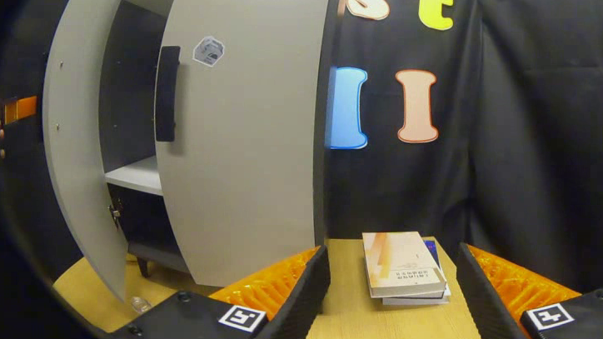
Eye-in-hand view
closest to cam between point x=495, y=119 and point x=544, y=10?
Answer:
point x=544, y=10
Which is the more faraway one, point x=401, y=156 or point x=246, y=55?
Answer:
point x=401, y=156
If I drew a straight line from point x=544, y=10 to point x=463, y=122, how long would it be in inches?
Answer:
24.2 in
